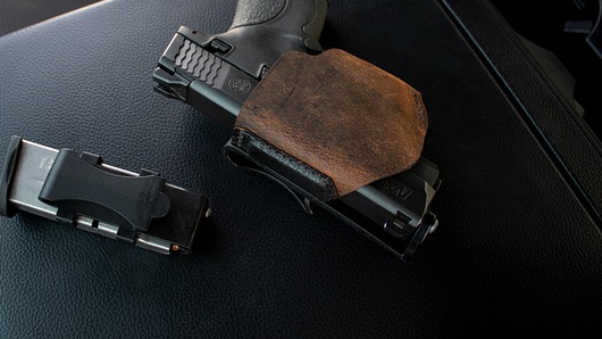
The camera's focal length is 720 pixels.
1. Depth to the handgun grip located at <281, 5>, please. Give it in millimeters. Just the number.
389
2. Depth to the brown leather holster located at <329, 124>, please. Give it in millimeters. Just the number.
335
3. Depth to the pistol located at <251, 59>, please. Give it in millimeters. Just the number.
363
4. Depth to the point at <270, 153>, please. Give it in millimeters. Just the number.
337
